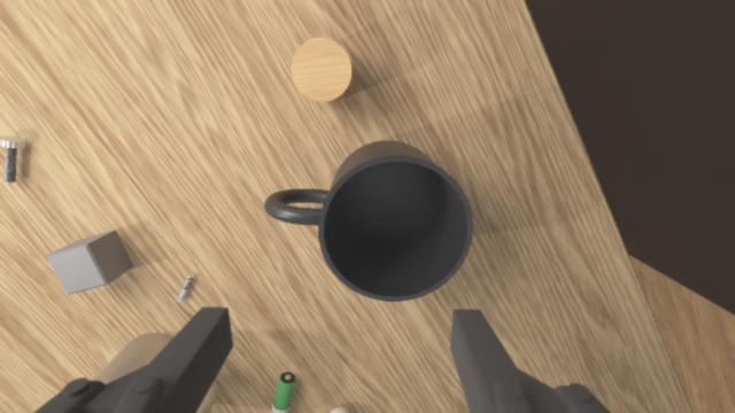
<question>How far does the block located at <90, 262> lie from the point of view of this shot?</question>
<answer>Maybe 25 centimeters.</answer>
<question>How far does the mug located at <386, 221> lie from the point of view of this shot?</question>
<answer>Maybe 27 centimeters.</answer>
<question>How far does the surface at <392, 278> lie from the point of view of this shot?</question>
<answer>Maybe 22 centimeters.</answer>
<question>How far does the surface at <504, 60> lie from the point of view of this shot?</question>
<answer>Maybe 24 centimeters.</answer>
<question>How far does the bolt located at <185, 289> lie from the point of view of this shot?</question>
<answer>Maybe 28 centimeters.</answer>
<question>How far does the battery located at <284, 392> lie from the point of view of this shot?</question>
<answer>Maybe 30 centimeters.</answer>
